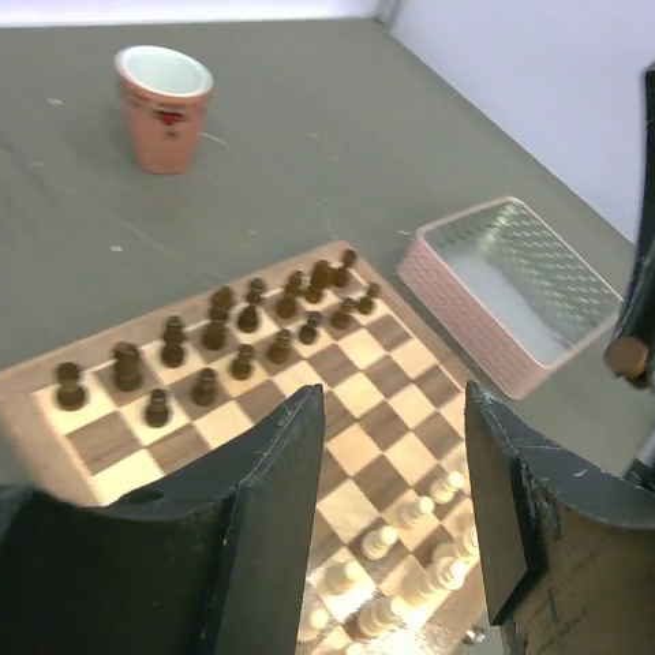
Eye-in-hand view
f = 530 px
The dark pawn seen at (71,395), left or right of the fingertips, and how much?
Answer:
Left by 7.2 inches
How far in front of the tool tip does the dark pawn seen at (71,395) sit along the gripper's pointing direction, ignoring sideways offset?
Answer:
Approx. 3.2 inches
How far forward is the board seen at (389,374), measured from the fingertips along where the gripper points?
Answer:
Approx. 6.1 inches
